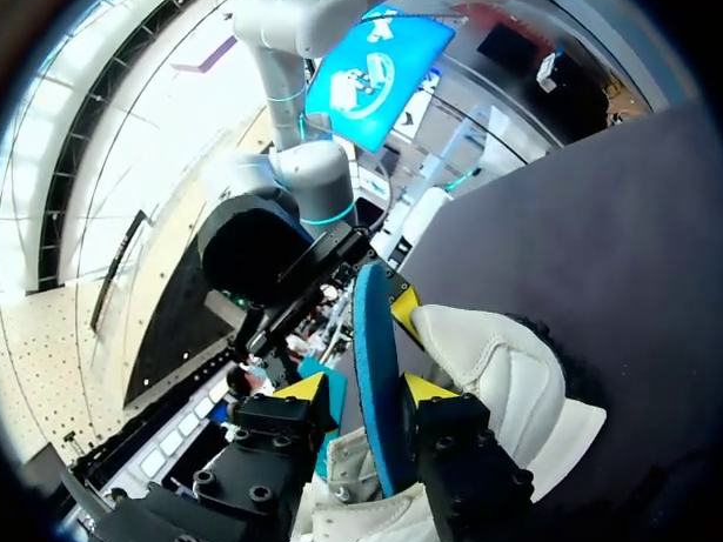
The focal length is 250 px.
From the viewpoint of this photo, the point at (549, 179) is 25.4 centimeters away.
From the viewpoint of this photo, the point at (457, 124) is 297.7 centimeters away.
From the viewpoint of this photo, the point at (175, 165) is 397.5 centimeters away.
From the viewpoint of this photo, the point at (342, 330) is 228.6 centimeters away.
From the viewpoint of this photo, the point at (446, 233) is 62.6 centimeters away.
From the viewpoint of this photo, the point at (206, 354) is 599.1 centimeters away.
